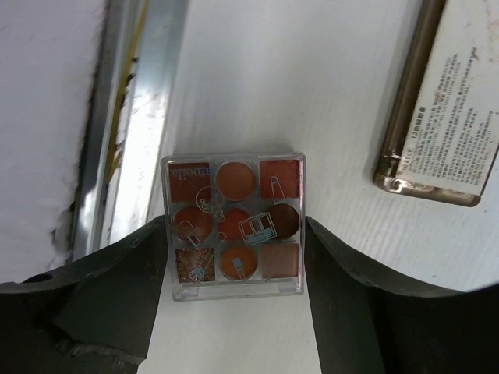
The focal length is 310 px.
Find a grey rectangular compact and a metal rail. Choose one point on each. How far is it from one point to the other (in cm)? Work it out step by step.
Grey rectangular compact: at (444, 118), depth ≈ 14.4 cm
Metal rail: at (132, 101), depth ≈ 14.5 cm
Gap across the image ≈ 14.8 cm
Depth gap = 14.5 − 14.4 = 0.1 cm
Distance = √(gap across the image² + depth gap²) = √(14.8² + 0.1²) = 14.8 cm
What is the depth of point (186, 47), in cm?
14.0
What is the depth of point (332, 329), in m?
0.095
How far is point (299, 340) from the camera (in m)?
0.176
